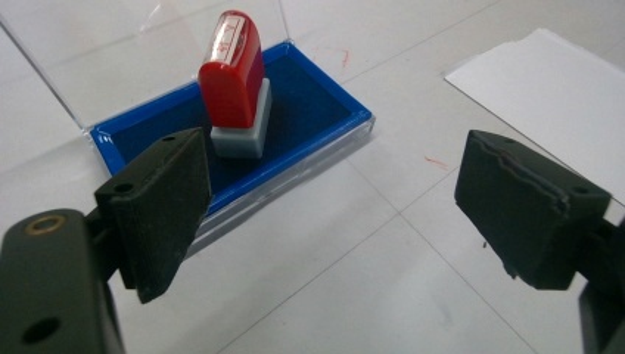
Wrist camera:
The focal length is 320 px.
Is point <382, 314> less than 20 centimetres out from the lens?
Answer: Yes.
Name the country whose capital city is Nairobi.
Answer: Kenya
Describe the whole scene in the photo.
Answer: A red stamp with a pale grey base stands in a shallow blue tray with clear plastic edges, on a white surface marked with thin grid lines and a few red marks. A white sheet of paper lies toward the upper right. Two dark gripper fingers reach in from the left and right sides.
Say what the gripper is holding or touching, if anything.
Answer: The gripper's fingers are open and it isn't holding anything.
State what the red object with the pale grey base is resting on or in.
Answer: It is resting in the shallow blue tray.
